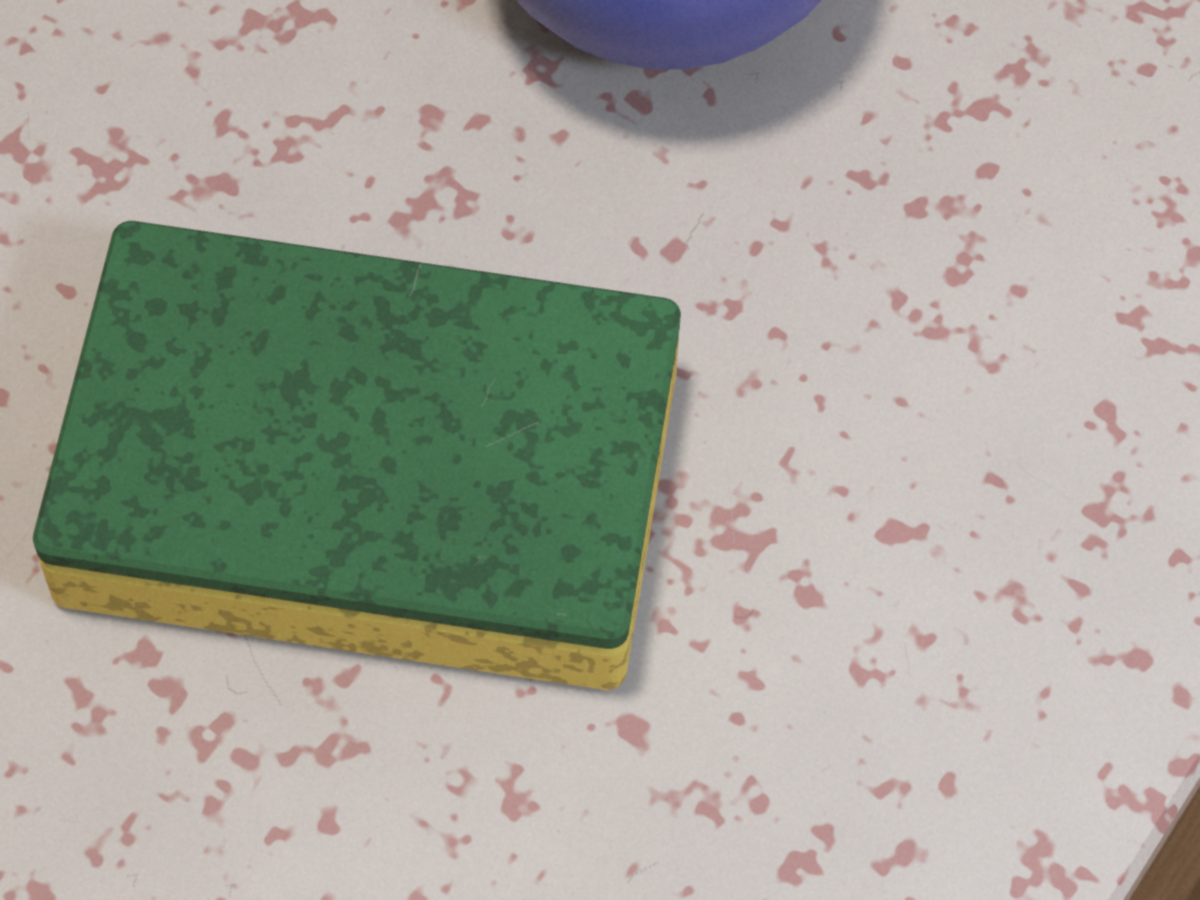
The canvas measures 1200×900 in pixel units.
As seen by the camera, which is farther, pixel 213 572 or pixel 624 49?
pixel 624 49

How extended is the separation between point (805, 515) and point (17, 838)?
14.3 cm

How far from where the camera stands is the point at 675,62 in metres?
0.556

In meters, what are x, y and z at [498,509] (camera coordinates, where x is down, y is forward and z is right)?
(0.010, 0.517, -0.017)

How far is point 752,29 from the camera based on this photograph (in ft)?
1.801

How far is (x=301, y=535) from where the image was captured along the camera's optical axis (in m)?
0.514

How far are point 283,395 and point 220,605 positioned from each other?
0.119 feet

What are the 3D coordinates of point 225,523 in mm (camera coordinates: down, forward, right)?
(12, 515, -61)

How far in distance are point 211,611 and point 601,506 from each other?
67 mm

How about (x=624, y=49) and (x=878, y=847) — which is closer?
(x=878, y=847)

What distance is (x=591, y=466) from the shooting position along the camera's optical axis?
521 millimetres

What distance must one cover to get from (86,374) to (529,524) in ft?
0.257

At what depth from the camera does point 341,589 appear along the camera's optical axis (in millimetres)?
510

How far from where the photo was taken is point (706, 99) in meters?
0.582

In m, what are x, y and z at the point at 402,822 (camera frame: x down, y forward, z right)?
(0.061, 0.518, -0.032)

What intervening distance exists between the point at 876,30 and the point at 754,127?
0.032 meters

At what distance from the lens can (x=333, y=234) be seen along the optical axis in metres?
0.568

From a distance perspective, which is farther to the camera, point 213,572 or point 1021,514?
point 1021,514

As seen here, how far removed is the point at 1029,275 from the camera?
0.566m

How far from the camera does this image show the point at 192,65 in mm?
583

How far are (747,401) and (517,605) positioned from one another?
0.223 feet
